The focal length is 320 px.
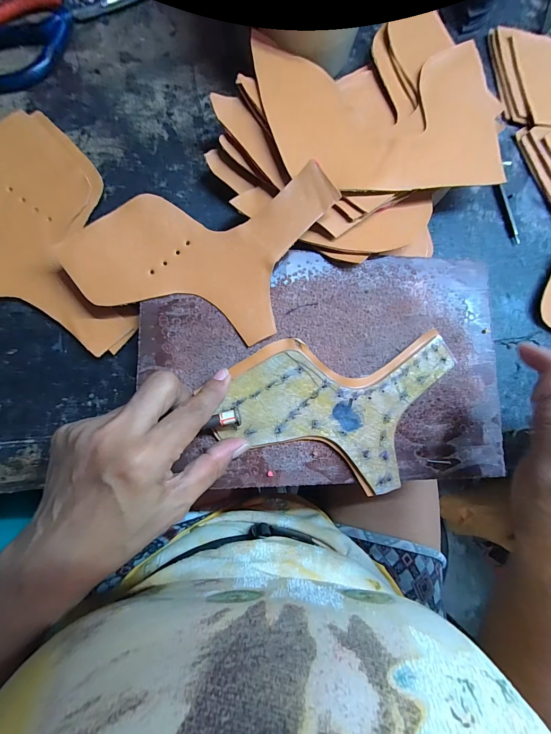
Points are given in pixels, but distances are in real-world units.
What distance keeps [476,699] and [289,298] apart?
9.18 inches

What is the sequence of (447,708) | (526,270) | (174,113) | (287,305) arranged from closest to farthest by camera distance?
(447,708) → (287,305) → (174,113) → (526,270)

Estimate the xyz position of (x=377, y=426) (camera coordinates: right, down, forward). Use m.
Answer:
(0.075, 0.044, 0.237)

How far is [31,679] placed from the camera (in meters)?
0.136

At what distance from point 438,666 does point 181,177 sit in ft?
1.160

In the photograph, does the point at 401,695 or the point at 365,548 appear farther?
the point at 365,548

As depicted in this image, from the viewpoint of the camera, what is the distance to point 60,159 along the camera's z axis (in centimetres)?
24.8

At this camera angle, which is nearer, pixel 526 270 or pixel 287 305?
pixel 287 305

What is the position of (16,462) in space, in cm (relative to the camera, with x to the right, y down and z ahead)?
(-18.3, 6.8, 22.6)

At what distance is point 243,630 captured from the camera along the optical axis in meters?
0.147

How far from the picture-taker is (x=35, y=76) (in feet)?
0.861

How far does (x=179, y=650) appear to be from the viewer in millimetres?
136

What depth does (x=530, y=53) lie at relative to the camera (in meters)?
0.313

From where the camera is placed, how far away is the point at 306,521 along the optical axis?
31.4 centimetres

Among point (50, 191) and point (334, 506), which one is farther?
point (334, 506)

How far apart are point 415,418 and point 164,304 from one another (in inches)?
8.25

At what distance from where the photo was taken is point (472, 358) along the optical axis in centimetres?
26.1

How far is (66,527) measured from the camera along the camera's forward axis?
16.1 centimetres

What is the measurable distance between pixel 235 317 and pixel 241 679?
0.641 feet

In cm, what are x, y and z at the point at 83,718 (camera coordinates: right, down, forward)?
(-6.9, 12.7, 11.6)

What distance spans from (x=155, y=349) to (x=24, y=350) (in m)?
0.100

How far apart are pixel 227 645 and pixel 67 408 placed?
0.188m

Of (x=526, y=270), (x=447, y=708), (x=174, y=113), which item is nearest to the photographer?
(x=447, y=708)
